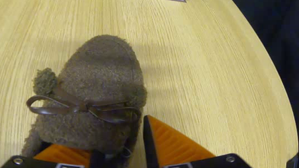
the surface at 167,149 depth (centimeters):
10.4
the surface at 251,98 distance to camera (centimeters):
25.0
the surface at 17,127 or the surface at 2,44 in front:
surface at 17,127
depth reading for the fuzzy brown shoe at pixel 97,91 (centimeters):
12.7
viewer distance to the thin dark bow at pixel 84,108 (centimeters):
11.3
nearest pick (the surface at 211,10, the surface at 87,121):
surface at 87,121
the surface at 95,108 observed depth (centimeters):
11.6
